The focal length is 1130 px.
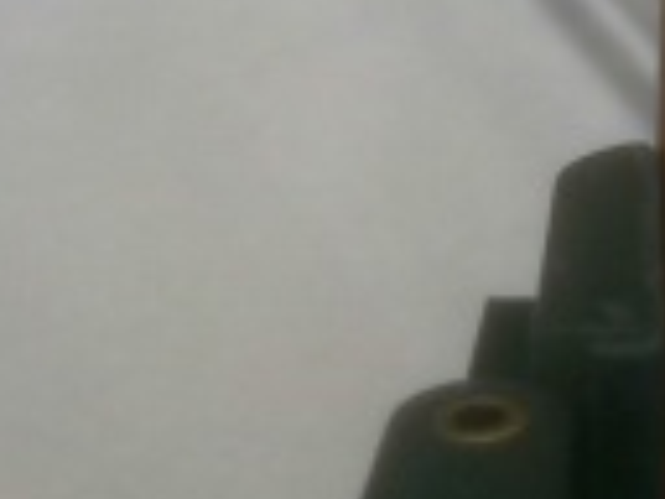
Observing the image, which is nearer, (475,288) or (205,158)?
(475,288)

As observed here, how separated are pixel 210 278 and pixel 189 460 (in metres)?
0.034

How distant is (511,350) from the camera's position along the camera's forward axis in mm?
82

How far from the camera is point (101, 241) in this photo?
0.237 m

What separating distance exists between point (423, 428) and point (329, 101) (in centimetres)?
17.1

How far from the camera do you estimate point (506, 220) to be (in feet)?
0.701

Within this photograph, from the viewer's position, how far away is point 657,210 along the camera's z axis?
0.084m

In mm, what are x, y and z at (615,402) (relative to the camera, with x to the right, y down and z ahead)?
(17, 10, 69)

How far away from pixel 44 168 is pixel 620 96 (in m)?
0.116

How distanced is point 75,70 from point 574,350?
7.92 inches

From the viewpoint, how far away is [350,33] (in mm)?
239

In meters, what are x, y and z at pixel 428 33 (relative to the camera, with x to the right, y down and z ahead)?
(0.020, -0.044, 0.234)

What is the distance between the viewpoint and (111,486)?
21.7 cm

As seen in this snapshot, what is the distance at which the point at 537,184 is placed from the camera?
0.215 meters

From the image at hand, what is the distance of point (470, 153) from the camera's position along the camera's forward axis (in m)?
0.221

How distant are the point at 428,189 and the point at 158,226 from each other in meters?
0.053

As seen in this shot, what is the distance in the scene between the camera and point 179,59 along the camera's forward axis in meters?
0.248

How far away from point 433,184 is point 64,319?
7.3 cm

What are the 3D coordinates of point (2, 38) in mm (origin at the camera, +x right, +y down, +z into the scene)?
(-67, -45, 262)
